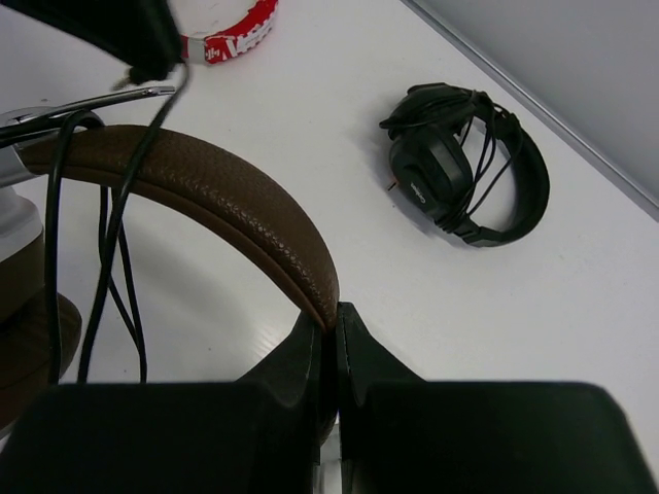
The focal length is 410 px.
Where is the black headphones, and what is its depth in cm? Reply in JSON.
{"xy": [430, 167], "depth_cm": 36.7}
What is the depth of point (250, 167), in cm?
12.0
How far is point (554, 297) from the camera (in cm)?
45.3
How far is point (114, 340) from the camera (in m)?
0.328
